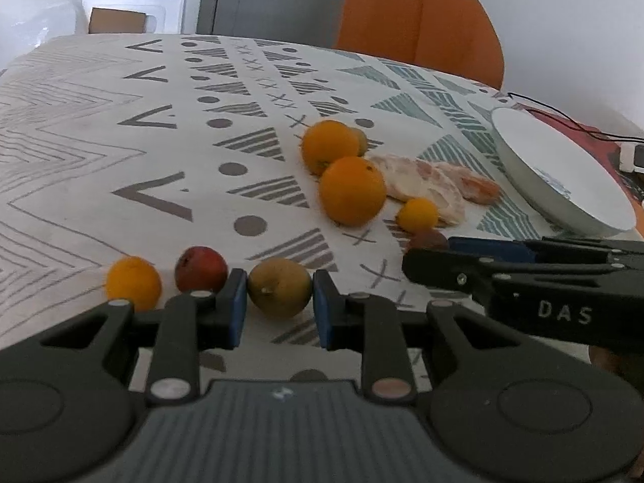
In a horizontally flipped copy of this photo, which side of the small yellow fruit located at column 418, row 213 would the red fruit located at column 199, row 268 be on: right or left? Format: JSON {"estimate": "right"}
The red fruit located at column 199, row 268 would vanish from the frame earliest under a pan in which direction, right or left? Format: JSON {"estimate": "right"}
